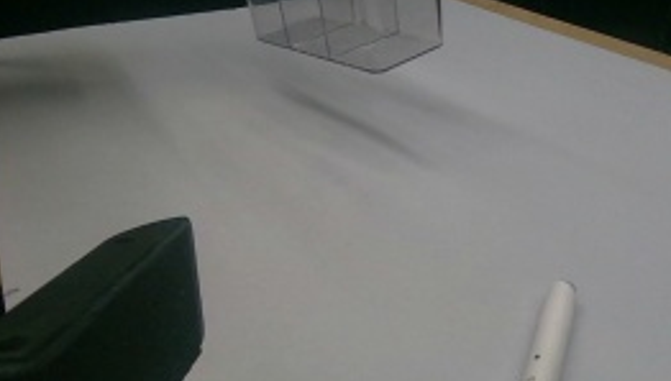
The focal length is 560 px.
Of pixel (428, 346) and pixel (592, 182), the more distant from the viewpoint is pixel (592, 182).
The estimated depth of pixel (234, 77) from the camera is 47.5 cm.
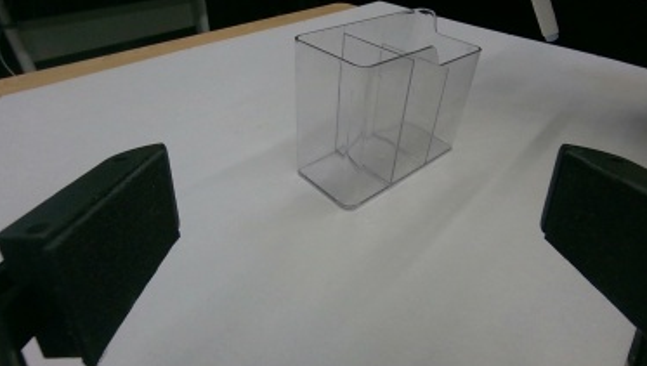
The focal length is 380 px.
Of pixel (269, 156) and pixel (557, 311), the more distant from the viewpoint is pixel (269, 156).
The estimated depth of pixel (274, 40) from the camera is 52.4 cm.
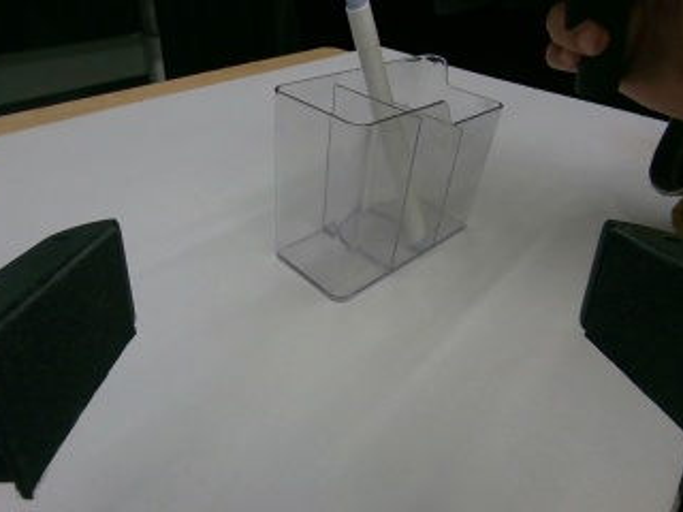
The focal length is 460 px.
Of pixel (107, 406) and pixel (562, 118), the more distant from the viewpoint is pixel (562, 118).
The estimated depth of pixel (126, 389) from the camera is 20.2 cm.
